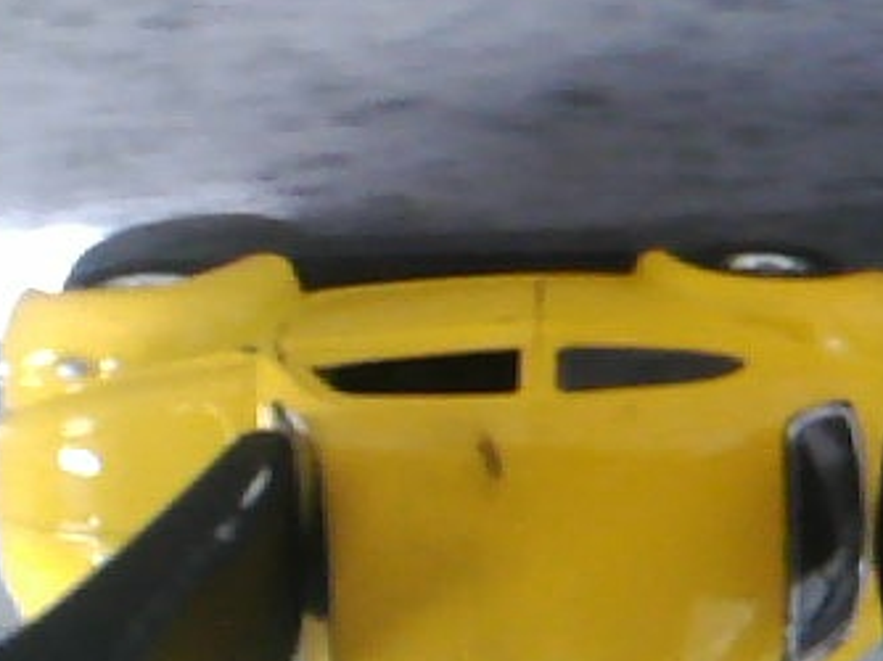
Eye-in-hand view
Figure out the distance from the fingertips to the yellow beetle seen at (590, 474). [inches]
0.3 in
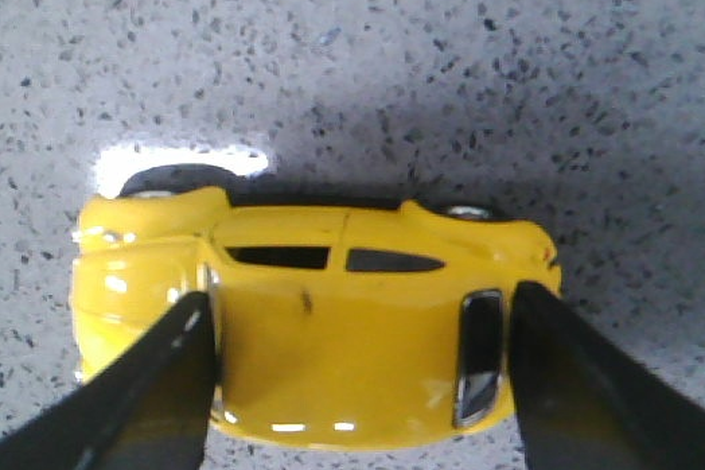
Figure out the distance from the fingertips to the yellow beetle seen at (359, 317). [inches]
0.3 in
